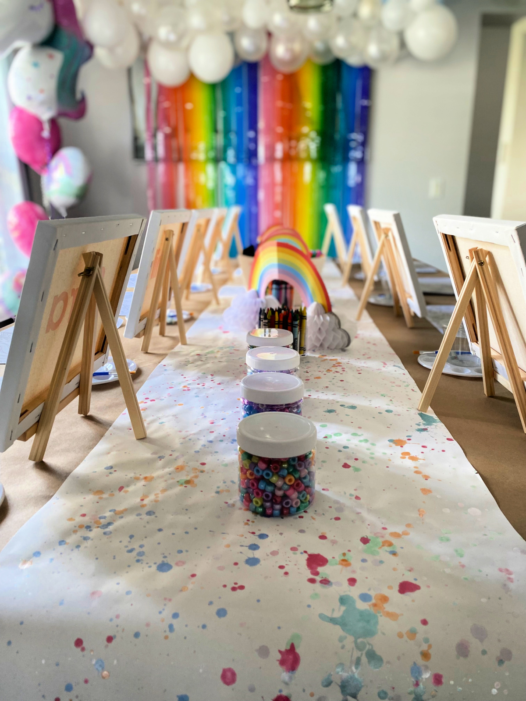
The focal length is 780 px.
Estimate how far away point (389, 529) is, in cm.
78.9
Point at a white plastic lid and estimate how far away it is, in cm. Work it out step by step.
Location: (276, 434)
Opposite edges: (237, 433), (315, 436)
Size in pixels = √((315 - 237)² + (436 - 433)²) = 78 px
True size ≈ 7.9 cm
Distance from the camera = focal length · true size / size in pixels = 780 · 7.9 / 78 = 79.0 cm
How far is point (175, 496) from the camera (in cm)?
82.8
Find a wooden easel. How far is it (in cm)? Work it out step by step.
Location: (67, 348)
Opposite edges: (40, 460), (101, 256)
Size in pixels = √((101 - 40)² + (460 - 256)²) = 213 px
True size ≈ 23.8 cm
Distance from the camera = focal length · true size / size in pixels = 780 · 23.8 / 213 = 87.2 cm
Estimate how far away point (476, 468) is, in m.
0.874
